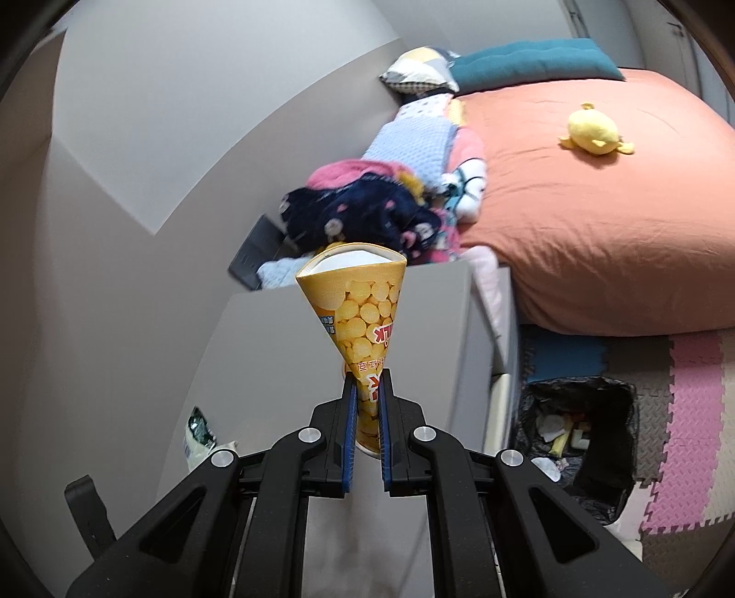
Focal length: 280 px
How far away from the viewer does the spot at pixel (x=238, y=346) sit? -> 443 millimeters.
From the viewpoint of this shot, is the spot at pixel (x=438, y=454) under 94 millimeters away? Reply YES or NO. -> YES.
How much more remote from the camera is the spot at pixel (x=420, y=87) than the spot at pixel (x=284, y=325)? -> 812 millimeters.
